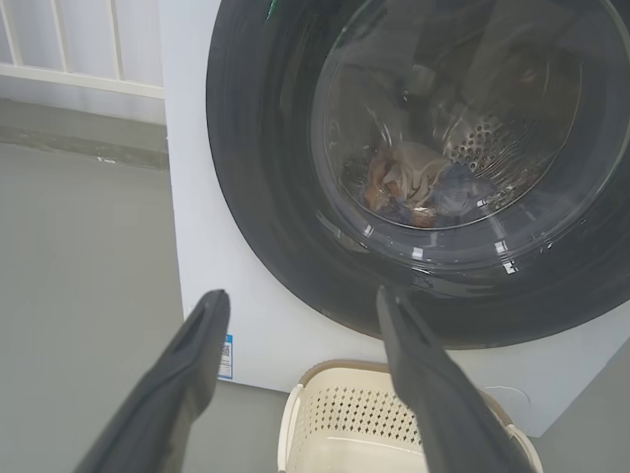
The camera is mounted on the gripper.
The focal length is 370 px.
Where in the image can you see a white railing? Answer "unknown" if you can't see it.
(18,68)
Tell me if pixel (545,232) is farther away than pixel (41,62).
No
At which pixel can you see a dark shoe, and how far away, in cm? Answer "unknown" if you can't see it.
unknown
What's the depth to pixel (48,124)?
Approximately 113.7 cm
